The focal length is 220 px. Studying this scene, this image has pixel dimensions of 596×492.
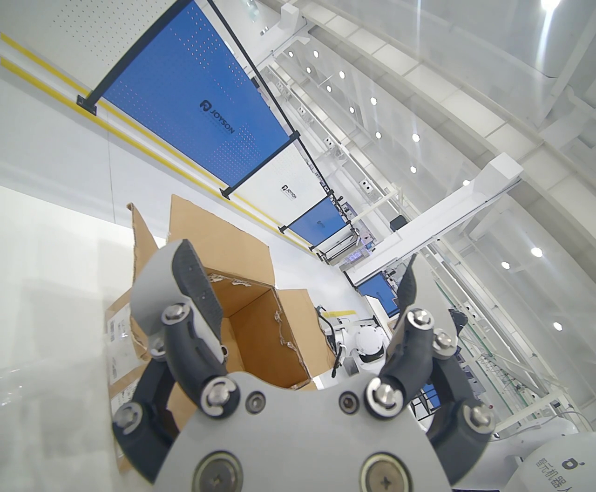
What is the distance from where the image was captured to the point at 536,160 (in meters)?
5.04

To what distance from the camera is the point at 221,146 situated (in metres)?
2.26

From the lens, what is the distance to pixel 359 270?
6.87m

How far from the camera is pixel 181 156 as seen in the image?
7.486ft

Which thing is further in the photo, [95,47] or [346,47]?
[346,47]

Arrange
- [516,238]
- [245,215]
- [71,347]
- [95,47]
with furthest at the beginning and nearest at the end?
[516,238], [245,215], [95,47], [71,347]

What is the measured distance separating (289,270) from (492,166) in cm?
570.9

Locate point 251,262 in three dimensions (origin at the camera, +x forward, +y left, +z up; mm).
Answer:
(530, 121, -37)

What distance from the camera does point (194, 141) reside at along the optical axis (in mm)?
2093

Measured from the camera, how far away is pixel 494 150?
18.231ft

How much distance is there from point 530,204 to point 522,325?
368.2 centimetres

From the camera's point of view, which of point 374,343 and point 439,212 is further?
point 439,212

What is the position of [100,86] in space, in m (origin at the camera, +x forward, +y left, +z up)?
(1.464, 1.451, 1.144)

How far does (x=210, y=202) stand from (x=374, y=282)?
587.2 cm

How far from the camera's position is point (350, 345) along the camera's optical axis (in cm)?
62.1

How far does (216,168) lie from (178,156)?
392 mm

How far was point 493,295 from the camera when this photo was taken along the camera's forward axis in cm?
679.8
